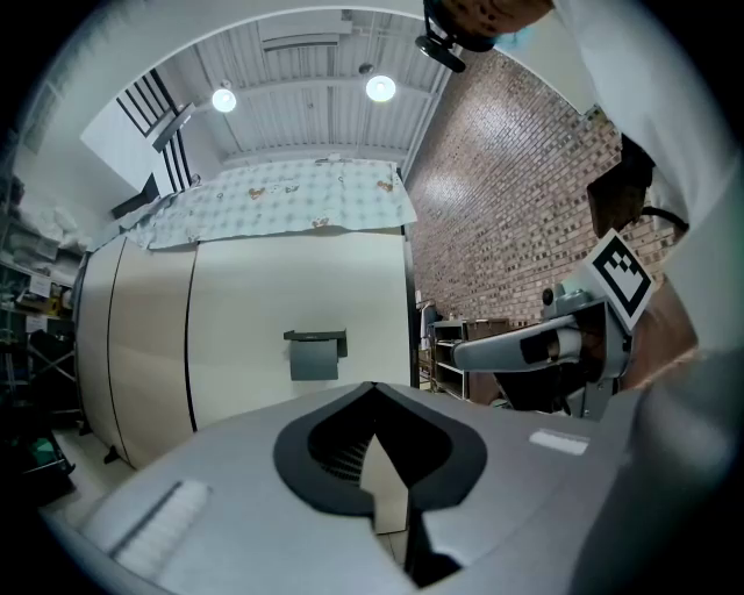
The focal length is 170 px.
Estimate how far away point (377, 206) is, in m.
0.664
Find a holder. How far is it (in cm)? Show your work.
Location: (313, 353)
Endpoints: (315, 332), (315, 380)
Size in pixels = 380 − 332 = 48 px
Actual size ≈ 13.0 cm
Distance from the camera = focal length × actual size / size in pixels = 170 × 13.0 / 48 = 46.0 cm
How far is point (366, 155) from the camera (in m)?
4.030
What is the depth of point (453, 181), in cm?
249.6
